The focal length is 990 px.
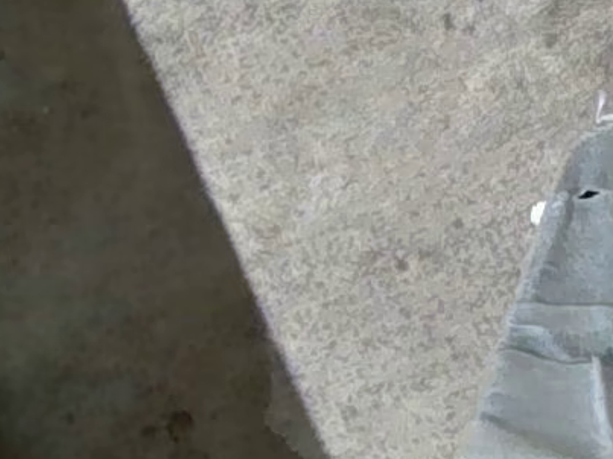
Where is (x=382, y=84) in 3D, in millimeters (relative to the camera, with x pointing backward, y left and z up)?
(-515, -40, 75)

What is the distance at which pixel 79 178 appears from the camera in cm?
56.9

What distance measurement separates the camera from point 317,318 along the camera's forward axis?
55.0cm

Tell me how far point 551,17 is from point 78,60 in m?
0.248

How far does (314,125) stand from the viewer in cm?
52.9

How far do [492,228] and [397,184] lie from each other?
5.5 cm

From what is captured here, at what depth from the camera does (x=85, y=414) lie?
59.7cm

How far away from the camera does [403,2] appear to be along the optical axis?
19.84 inches

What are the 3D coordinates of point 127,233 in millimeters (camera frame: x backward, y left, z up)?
(-568, 92, -2)

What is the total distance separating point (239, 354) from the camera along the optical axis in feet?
1.857

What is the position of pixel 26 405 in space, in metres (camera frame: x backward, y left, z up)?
(-0.604, 0.150, -0.098)

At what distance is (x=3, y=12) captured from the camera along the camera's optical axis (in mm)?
560

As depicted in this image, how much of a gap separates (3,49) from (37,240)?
10.3cm

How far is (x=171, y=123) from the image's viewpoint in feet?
1.802

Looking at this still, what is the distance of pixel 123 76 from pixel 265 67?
7.5 centimetres

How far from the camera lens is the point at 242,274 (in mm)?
556
